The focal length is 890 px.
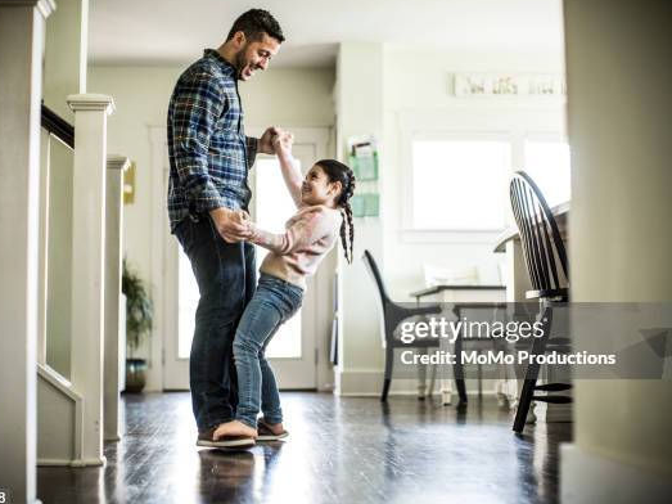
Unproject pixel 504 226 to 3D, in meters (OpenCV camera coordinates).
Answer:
(1.22, -0.18, 6.43)

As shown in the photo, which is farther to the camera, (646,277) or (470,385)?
(470,385)

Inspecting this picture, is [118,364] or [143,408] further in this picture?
[143,408]

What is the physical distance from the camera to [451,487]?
1946mm

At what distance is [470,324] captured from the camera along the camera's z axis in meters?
5.15

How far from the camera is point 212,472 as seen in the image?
85.1 inches

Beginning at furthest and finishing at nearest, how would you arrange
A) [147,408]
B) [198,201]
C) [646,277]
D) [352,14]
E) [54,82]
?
1. [352,14]
2. [147,408]
3. [54,82]
4. [198,201]
5. [646,277]

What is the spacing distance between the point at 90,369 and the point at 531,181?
1552 mm

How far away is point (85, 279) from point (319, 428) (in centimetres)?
139

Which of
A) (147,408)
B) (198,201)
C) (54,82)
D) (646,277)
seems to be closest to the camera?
(646,277)

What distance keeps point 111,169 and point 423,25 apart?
3378 mm

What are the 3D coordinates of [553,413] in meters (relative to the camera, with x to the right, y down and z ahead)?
(0.88, 0.65, 3.61)

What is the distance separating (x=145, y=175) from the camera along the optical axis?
654 cm

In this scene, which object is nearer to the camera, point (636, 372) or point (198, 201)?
point (636, 372)

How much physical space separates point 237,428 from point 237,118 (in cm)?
93

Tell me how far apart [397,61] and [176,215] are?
4.11 m

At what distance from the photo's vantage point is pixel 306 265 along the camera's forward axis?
9.15ft

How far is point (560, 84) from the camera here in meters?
6.42

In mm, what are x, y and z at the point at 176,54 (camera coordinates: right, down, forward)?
(-1145, -1418, 6340)

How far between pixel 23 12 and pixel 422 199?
5.00m

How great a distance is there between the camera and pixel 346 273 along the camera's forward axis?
607 cm

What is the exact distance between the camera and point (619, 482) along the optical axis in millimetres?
1346

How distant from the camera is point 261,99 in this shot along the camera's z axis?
6.67 metres
